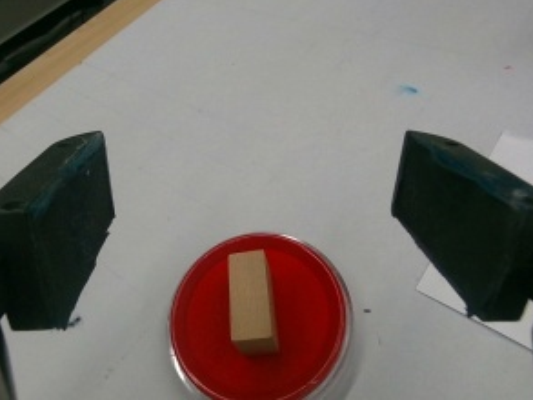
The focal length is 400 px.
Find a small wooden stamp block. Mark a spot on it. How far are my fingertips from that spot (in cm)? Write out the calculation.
Where the fingertips would meet: at (250, 164), depth ≈ 10.8 cm
Small wooden stamp block: at (251, 302), depth ≈ 14.7 cm
Ahead = object depth - fingertip depth = 14.7 - 10.8 = 3.9 cm
Right of the fingertips ≈ 0.2 cm
Down from the fingertips ≈ 5.0 cm
Total distance = sqrt(ahead^2 + right^2 + down^2) = sqrt(3.9^2 + 0.2^2 + 5.0^2) = 6.3 cm
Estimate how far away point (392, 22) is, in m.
0.291
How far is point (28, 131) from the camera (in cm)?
30.7
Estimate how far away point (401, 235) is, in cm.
19.0
